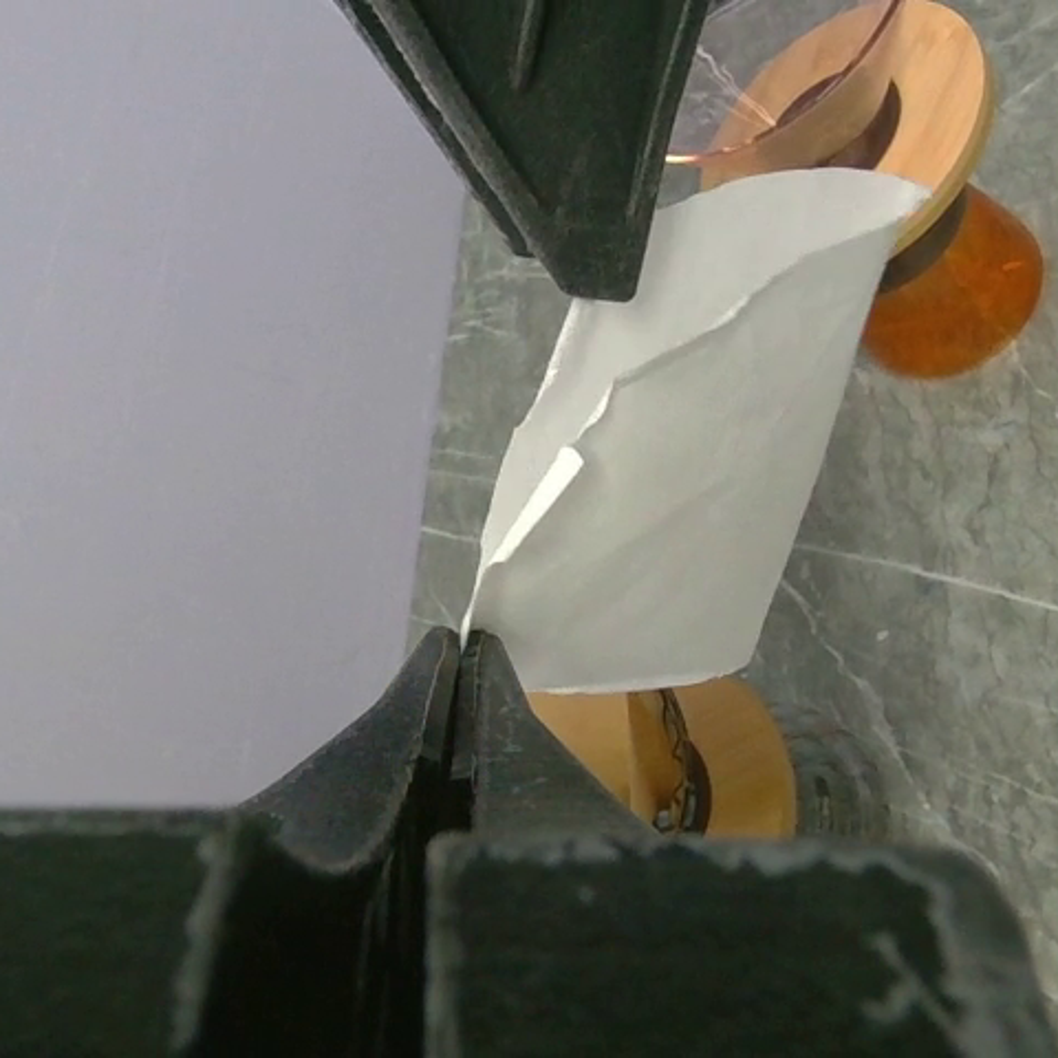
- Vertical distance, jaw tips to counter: 333mm
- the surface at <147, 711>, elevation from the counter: 178mm
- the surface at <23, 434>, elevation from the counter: 284mm
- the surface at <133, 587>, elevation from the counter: 203mm
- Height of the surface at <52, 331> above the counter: 284mm
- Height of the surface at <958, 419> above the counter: 0mm
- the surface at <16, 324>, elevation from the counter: 303mm
